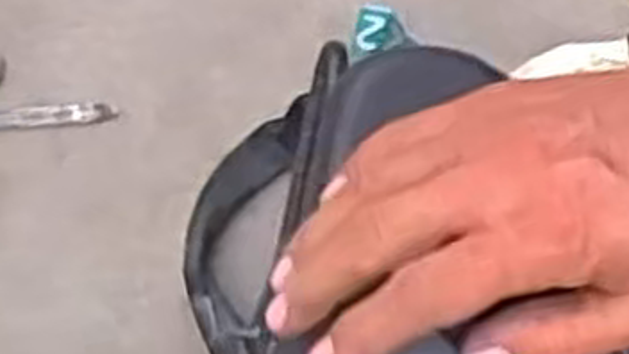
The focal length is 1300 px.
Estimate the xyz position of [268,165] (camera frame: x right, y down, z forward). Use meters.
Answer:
(-0.044, -0.011, 1.252)

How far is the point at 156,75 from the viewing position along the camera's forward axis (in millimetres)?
1273

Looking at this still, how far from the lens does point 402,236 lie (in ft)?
1.314

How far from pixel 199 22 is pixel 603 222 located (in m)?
0.948

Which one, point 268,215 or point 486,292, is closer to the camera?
point 486,292

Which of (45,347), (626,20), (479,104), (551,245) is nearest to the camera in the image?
(551,245)

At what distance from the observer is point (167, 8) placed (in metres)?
1.291

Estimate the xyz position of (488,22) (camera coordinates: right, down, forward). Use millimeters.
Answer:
(179, -159, 1348)

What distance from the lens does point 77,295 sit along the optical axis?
1206 mm

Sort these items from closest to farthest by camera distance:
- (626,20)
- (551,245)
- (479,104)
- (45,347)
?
(551,245) < (479,104) < (45,347) < (626,20)

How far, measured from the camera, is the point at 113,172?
1242 mm

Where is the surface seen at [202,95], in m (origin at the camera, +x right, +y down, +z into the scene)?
(-0.110, -0.080, 1.278)

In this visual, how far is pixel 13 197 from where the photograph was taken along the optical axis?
1223 mm

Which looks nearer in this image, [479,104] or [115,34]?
[479,104]

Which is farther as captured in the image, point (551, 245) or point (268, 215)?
point (268, 215)

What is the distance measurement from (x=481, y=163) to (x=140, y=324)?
841 millimetres

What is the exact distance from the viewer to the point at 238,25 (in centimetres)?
130.1

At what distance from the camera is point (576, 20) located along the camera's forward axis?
1.356m

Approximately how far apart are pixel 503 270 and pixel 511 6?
3.276 feet

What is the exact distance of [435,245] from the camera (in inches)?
15.65

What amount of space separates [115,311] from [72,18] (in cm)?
29.4

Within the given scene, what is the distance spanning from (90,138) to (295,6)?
9.81 inches

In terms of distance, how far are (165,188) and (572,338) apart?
87.7cm
